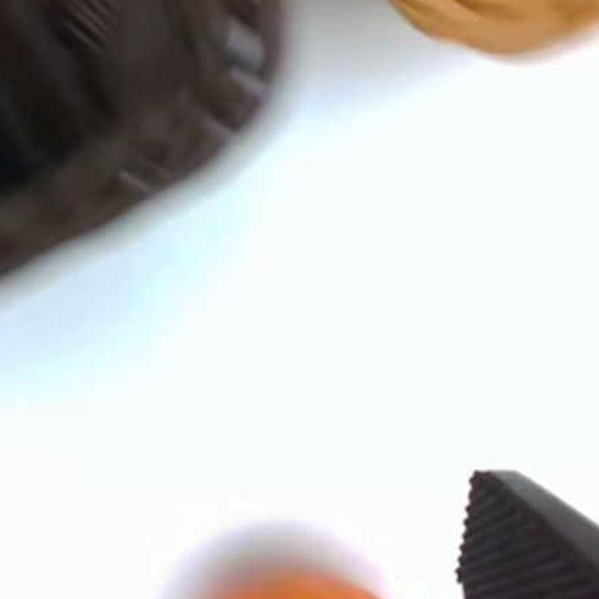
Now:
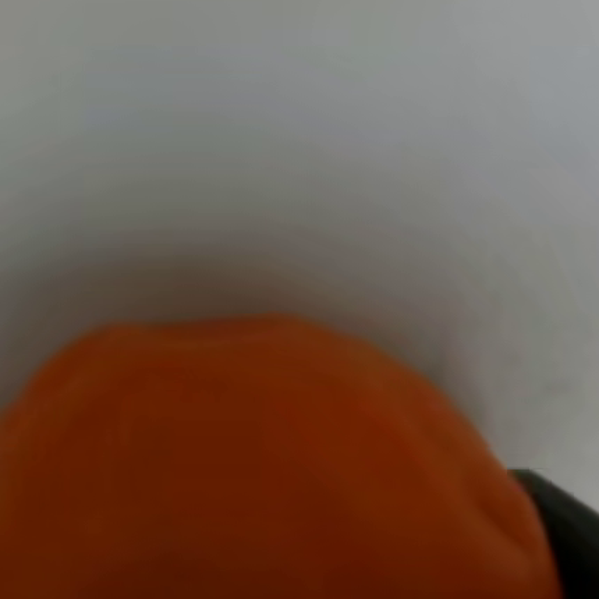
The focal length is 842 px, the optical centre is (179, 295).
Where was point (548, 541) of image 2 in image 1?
on the gripper
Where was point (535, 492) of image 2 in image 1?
on the gripper
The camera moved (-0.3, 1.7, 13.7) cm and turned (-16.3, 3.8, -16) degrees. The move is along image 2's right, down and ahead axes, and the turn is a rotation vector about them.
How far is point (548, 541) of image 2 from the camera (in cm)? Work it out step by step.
Same point in image 1: it moves with the camera, so can't triangulate
Depth: about 10.1 cm
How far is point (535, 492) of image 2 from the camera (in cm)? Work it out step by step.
Same point in image 1: it moves with the camera, so can't triangulate
Depth: about 11.0 cm
